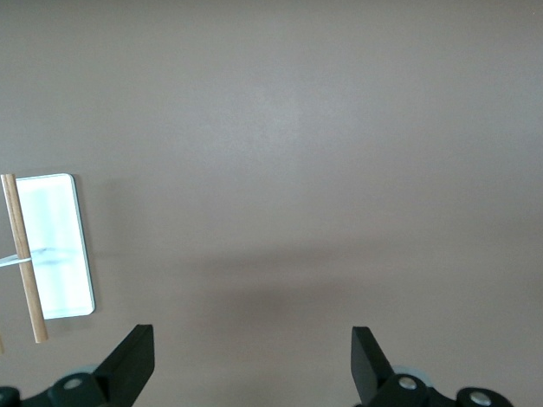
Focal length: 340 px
### How far does the rack at 56,246 lie from the point of view of this shot? Answer in a sentence.
I'd estimate 56.0 centimetres.

### For this image, determine the depth of the point at 77,132. Tell me briefly.
About 54.5 centimetres.

### How much distance separates the camera from the point at 166,284? Tell me briefly.
Estimated at 56.6 centimetres.

### Find the real distance, not the image one, between the point at 312,384 and the rack at 56,246. Tell me briefly.
49.5 centimetres

### depth of the point at 146,313
Tell me briefly.
About 57.2 centimetres.

